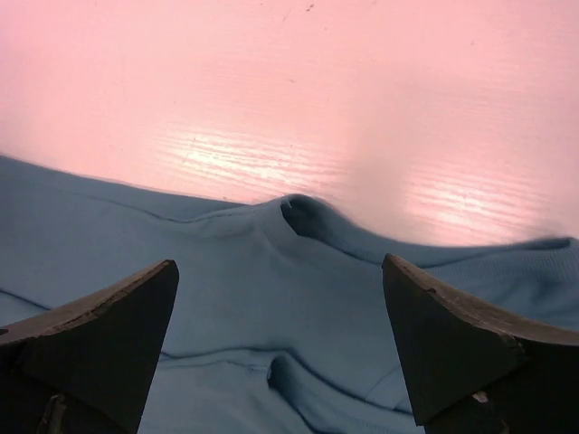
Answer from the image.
Operator: How far am I from the blue cloth @ (x=278, y=345), measured at the fingertips? Write numbers in words.
Robot: Thirteen centimetres.
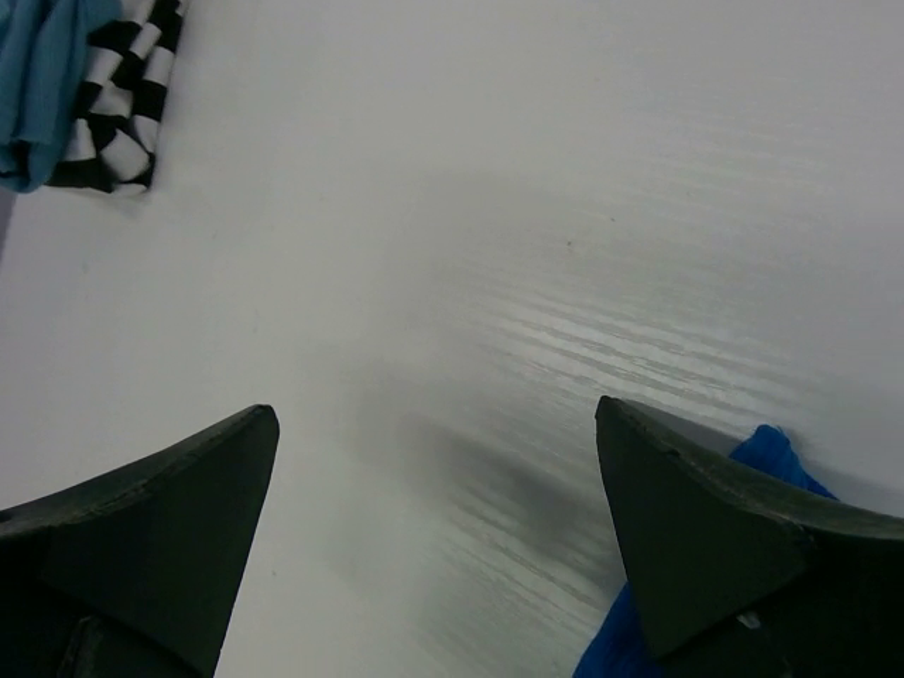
Operator: How far am I from the blue cloth @ (x=616, y=653), measured at the fingertips? Write numbers in words.
Robot: Seven centimetres.
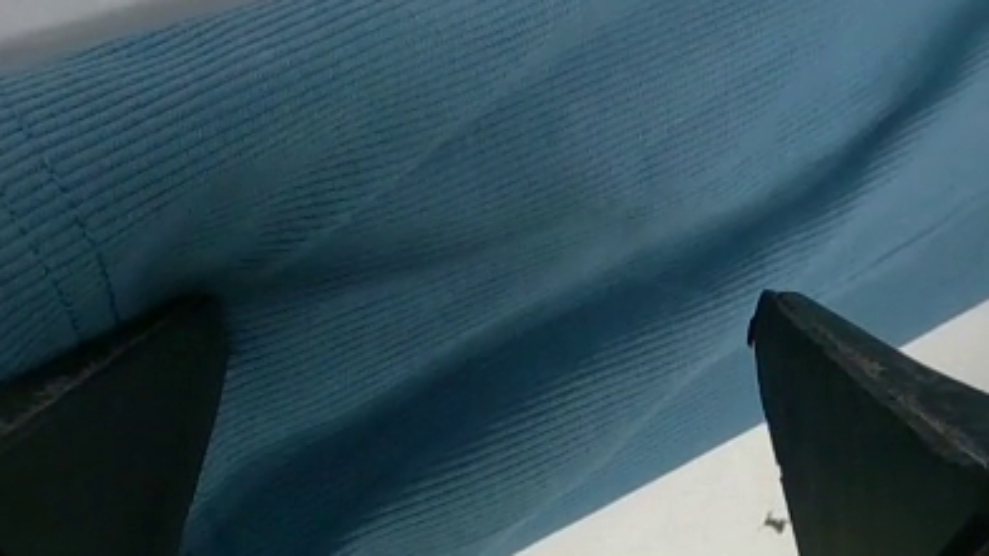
Operator: How far am I from the blue fabric @ (x=877, y=56), measured at the fingertips? Write numbers in words.
Robot: Eleven centimetres.
